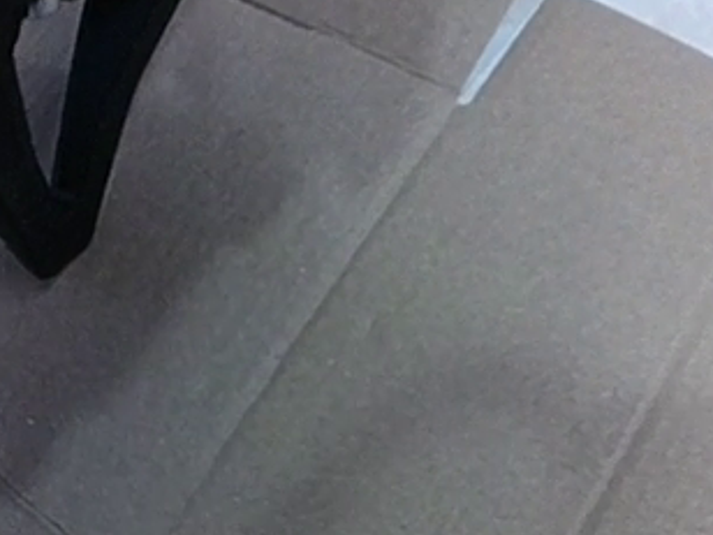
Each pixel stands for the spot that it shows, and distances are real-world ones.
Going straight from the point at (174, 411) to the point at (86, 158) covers 47mm.
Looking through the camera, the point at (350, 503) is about 134mm away.
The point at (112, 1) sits 122mm from the camera.
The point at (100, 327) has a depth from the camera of 149mm.
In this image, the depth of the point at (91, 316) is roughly 150mm.
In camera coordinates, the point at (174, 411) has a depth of 142mm.
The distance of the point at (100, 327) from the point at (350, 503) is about 57mm.
